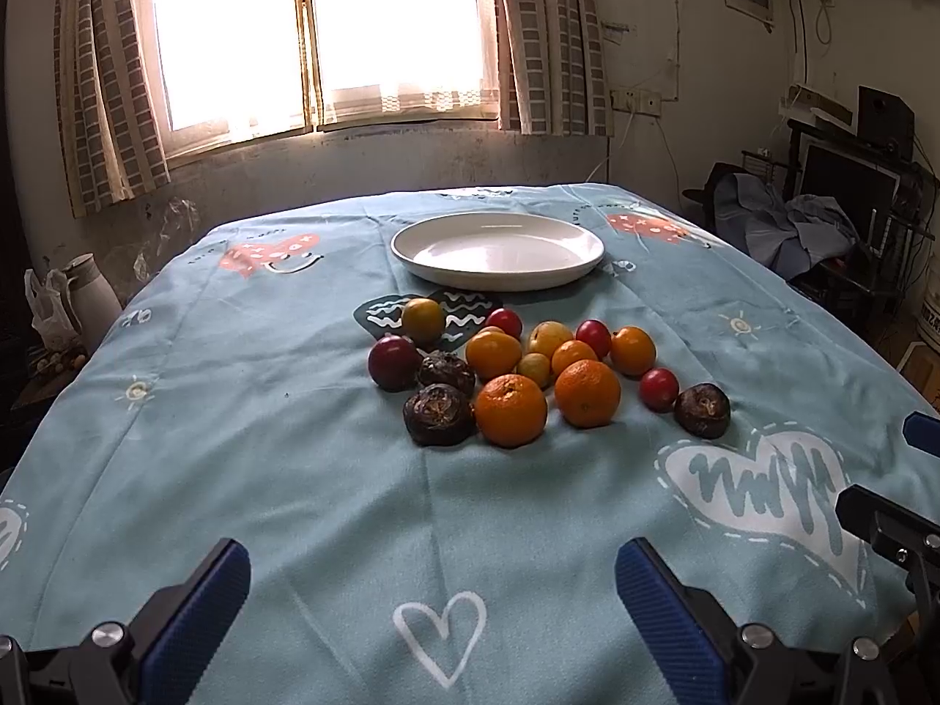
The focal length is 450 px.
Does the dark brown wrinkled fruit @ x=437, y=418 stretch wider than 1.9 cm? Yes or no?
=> Yes.
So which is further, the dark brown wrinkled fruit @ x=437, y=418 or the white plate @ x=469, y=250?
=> The white plate.
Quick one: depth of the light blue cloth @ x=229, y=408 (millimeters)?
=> 330 mm.
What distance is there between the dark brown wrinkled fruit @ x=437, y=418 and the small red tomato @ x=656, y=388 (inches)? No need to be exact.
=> 6 in.
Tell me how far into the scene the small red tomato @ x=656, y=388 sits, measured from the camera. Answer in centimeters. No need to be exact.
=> 29 cm.
